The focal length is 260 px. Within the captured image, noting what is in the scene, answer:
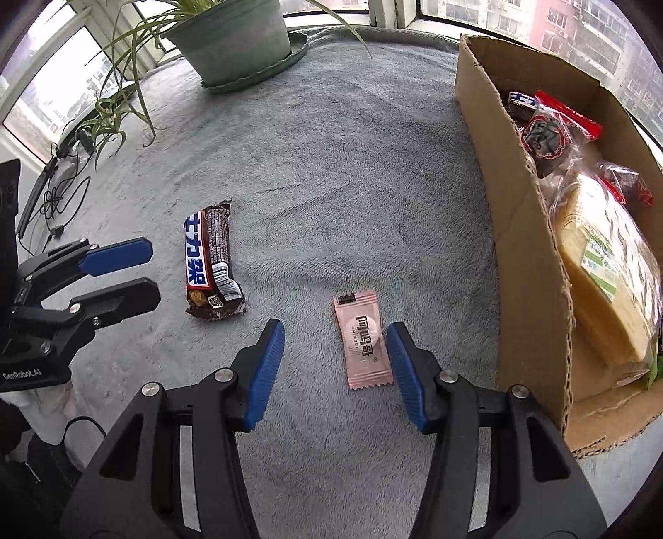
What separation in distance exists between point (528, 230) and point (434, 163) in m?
0.088

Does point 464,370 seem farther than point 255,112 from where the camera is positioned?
No

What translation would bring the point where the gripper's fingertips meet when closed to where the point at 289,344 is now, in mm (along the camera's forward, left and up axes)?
(0, 24, -7)

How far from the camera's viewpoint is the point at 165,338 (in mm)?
145

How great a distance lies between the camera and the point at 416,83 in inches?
7.12

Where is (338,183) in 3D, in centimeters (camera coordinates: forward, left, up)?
(15.7, -0.4, 5.0)

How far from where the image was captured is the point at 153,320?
152 millimetres

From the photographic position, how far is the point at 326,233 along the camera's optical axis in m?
0.147

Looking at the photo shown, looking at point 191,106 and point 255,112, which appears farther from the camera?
point 191,106

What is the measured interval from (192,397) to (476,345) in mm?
126

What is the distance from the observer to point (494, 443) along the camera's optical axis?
2.08 inches

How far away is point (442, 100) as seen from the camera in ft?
0.554

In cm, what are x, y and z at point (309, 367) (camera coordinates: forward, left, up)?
(12.3, 1.2, -5.4)

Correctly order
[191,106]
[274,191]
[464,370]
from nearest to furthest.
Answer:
[464,370], [274,191], [191,106]

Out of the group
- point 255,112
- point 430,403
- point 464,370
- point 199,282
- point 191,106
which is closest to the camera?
point 430,403

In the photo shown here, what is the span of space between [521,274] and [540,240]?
0.90 inches

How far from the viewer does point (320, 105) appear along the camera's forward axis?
7.47 inches

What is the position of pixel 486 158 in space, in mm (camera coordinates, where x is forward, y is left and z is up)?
(122, -91, 62)

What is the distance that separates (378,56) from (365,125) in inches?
5.18

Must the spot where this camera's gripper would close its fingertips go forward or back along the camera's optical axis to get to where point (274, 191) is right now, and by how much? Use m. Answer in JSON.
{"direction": "forward", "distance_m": 0.036}

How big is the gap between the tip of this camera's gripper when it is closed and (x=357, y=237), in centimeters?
5.3

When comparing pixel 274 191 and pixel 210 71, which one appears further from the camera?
pixel 210 71

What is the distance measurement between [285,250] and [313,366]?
0.068 m

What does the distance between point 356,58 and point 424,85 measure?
0.091 meters

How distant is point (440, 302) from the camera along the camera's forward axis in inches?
4.78

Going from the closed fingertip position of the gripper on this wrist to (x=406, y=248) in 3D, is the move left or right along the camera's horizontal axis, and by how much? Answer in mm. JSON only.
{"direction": "right", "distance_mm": 39}

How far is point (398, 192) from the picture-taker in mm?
147
